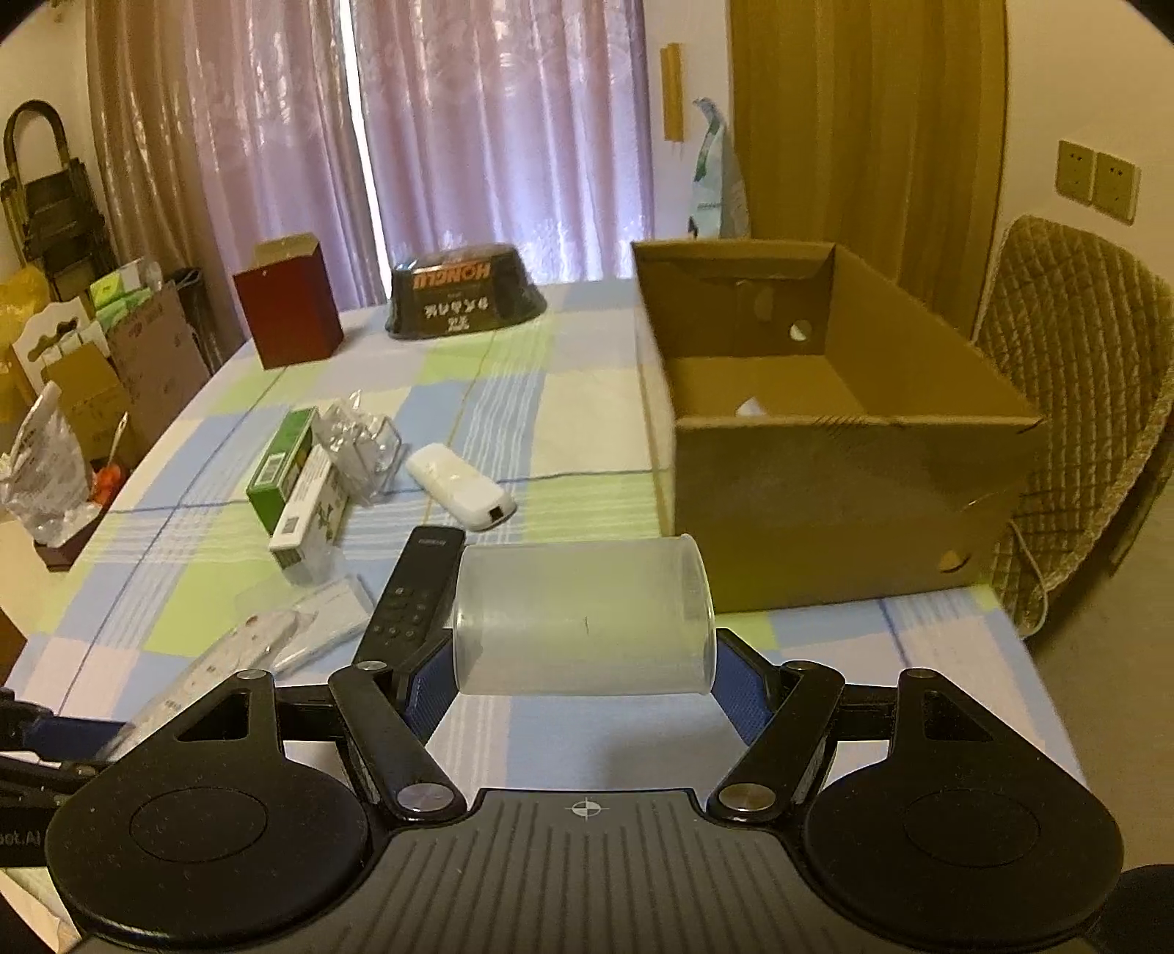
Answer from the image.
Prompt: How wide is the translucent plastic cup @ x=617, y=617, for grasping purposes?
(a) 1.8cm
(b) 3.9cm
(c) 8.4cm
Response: b

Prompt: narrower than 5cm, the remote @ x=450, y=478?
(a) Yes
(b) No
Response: a

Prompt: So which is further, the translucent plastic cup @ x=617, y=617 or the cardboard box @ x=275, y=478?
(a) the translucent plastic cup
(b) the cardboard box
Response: b

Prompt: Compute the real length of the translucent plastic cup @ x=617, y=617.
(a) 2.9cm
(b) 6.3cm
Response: b

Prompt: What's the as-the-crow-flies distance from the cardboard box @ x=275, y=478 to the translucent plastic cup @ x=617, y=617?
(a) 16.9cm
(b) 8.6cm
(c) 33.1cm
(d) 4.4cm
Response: c

